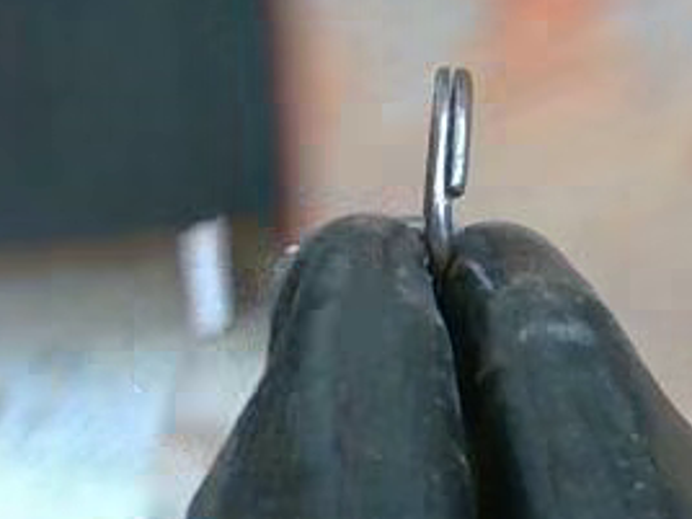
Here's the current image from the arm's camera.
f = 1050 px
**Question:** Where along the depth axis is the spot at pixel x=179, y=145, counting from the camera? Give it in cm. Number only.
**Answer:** 91.7

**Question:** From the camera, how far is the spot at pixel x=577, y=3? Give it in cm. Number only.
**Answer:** 21.4

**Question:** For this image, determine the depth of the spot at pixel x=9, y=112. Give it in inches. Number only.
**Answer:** 35.0

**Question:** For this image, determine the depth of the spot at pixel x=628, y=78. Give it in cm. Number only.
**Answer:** 22.6

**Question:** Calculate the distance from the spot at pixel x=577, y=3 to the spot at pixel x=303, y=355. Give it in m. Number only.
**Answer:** 0.167

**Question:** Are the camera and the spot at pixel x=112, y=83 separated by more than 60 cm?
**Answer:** Yes

